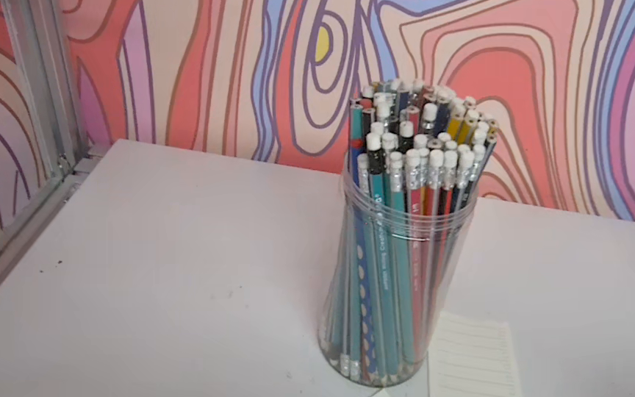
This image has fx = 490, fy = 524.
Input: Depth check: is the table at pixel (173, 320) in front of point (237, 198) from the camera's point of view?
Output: Yes
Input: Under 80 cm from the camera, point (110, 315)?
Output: Yes
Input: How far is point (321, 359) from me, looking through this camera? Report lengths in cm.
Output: Approx. 36.6 cm
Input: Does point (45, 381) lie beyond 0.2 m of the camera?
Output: Yes
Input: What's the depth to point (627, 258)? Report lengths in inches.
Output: Approx. 19.2 in
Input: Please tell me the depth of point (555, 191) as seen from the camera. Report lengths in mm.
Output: Approx. 552 mm
